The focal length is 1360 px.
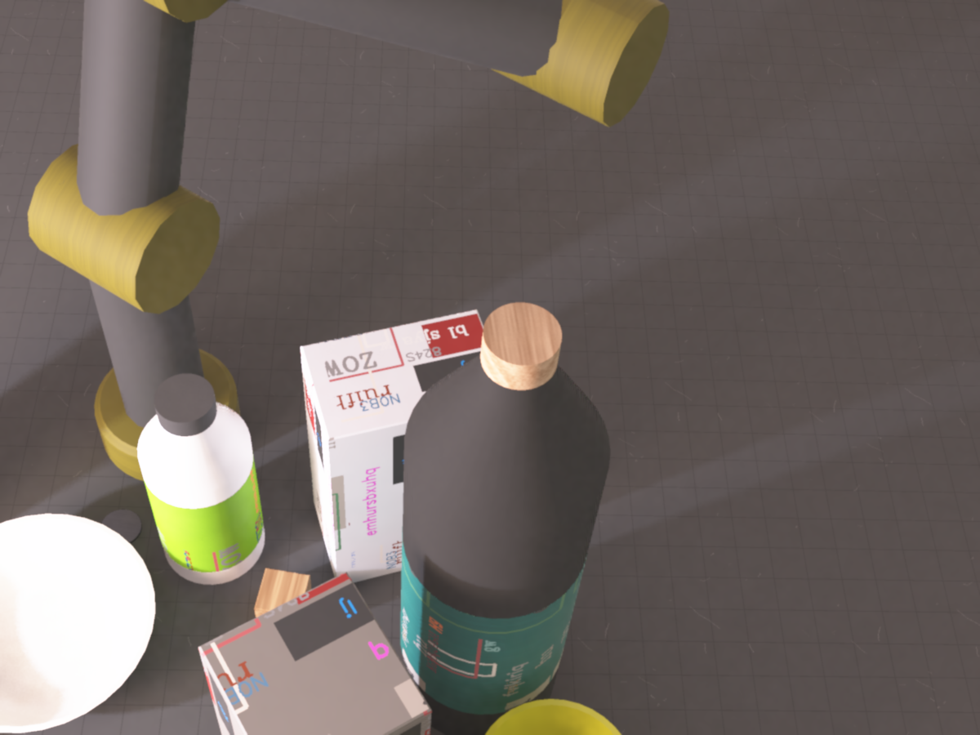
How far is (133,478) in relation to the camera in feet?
2.71

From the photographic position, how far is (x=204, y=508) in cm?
71.7

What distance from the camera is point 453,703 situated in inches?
27.75

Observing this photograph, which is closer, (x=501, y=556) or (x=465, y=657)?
(x=501, y=556)

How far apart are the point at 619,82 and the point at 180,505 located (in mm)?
312

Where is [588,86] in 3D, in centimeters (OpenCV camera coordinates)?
(4.7, -13.4, 65.0)

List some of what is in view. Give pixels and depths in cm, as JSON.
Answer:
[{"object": "coin", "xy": [124, 524], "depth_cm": 80.4}]

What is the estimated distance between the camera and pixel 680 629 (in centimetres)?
78.9

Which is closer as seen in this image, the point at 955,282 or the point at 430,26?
the point at 430,26

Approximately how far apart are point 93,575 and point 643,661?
31.7cm

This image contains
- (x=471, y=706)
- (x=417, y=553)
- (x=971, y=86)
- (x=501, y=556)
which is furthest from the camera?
(x=971, y=86)

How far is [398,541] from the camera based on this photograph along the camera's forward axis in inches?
30.26

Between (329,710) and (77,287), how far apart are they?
1.495 feet

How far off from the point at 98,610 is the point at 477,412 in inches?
13.40

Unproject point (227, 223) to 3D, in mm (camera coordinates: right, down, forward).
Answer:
(-183, -100, 948)

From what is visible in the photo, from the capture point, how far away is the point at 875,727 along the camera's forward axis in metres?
0.76

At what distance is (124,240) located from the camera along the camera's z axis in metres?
0.66

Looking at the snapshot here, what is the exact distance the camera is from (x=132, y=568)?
2.506 ft
